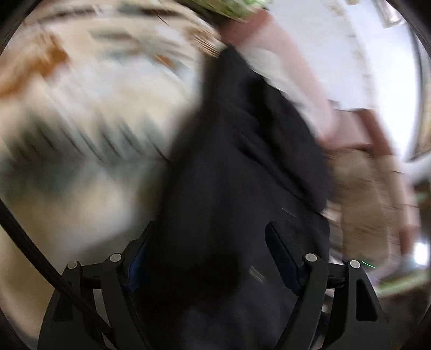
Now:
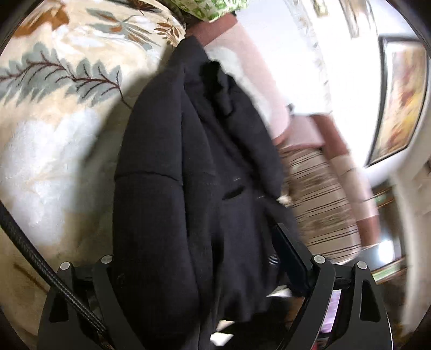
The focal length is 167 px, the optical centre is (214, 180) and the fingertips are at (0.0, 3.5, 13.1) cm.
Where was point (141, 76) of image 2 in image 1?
[180, 116]
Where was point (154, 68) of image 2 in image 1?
[196, 97]
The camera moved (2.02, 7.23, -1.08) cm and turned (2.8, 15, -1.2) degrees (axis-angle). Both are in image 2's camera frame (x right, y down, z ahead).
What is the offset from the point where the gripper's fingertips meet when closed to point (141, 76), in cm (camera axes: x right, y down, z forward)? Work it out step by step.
Same point in image 1: (180, 116)
Lens distortion: too large to triangulate
Estimated depth: about 15.9 cm
Right of the camera: about -9.0 cm
Down from the camera: about -12.5 cm
From the fingertips = (right, down, depth) - fingertips = (-9.0, -12.5, 15.9) - (0.0, 3.5, 13.1) = (-9.0, -16.0, 2.8) cm
Between the fingers? no
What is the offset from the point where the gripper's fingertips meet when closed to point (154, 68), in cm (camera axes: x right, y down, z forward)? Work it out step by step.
Same point in image 1: (196, 97)
Lens distortion: too large to triangulate
Estimated depth: about 18.8 cm
Right of the camera: about -8.7 cm
Down from the camera: about -16.1 cm
From the fingertips = (right, down, depth) - fingertips = (-8.7, -16.1, 18.8) - (0.0, 3.5, 13.1) = (-8.7, -19.6, 5.7) cm
Between the fingers? no
